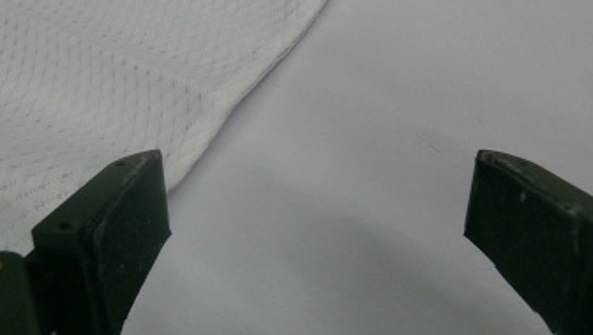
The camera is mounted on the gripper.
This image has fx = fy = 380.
Does the point at (480, 230) sit beyond the 4cm mark from the camera? yes
Does the point at (269, 9) sit beyond the 40cm mark from the camera? no
Does the point at (60, 138) sit beyond the 30cm mark from the camera? no
Does the point at (274, 74) sit beyond the 7.7cm mark from the camera? yes
Does the point at (327, 166) sit beyond the 6cm mark from the camera? yes
Does the point at (364, 50) sit beyond the 31cm mark from the camera? no
Need depth of the point at (442, 277) from the camera. Report lengths in centimeters. 13.5cm
How far is the point at (364, 50) away from the point at (327, 166) in centimeters? 6.6cm
